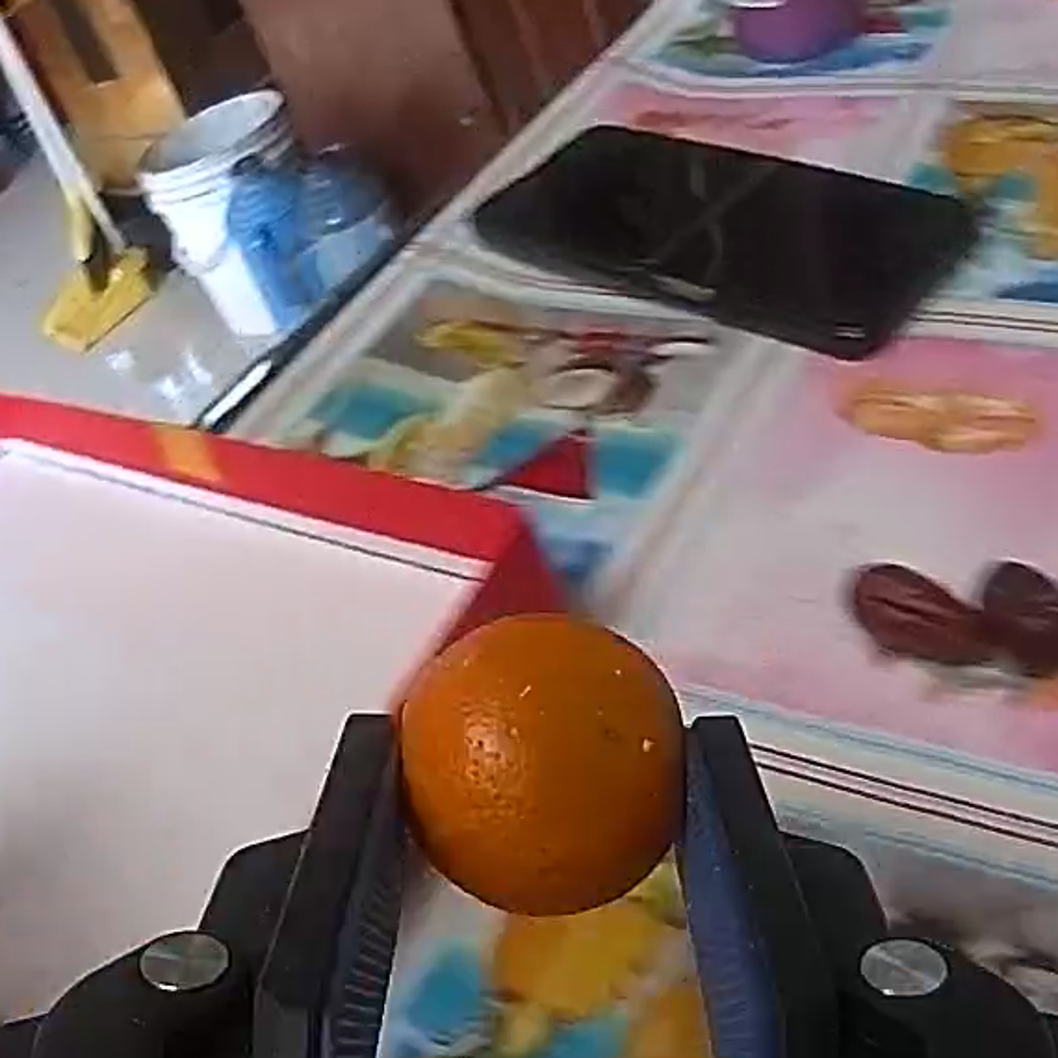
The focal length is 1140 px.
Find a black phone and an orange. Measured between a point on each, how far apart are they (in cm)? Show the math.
Black phone: at (748, 240), depth ≈ 34.7 cm
Orange: at (542, 735), depth ≈ 10.7 cm
Gap across the image ≈ 11.5 cm
Depth gap = 34.7 - 10.7 = 24.0 cm
Distance = √(gap across the image² + depth gap²) = √(11.5² + 24.0²) = 26.6 cm
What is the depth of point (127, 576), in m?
0.31
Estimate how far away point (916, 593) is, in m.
0.23
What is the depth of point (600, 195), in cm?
39.1
